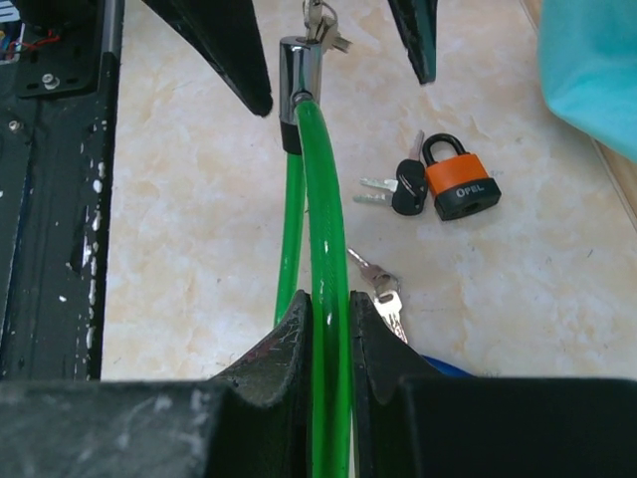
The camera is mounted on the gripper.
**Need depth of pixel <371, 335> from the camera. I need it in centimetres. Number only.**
10.2

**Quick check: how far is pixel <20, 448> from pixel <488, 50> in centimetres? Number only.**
43.0

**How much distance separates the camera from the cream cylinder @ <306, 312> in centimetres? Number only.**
Can't see any cream cylinder.

